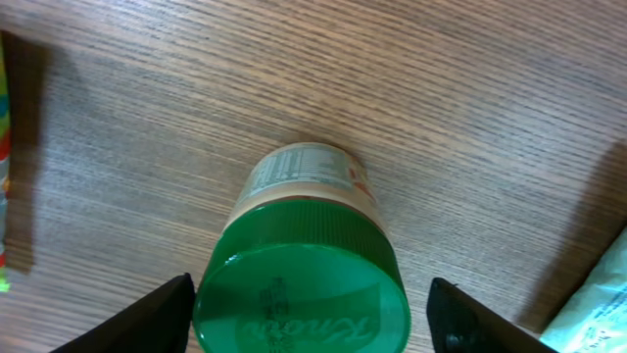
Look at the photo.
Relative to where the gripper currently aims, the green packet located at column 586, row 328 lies 15 centimetres to the right and 8 centimetres down.
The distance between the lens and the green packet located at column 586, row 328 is 18 centimetres.
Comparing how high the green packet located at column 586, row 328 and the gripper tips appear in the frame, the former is lower.
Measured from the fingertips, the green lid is 1 centimetre away.
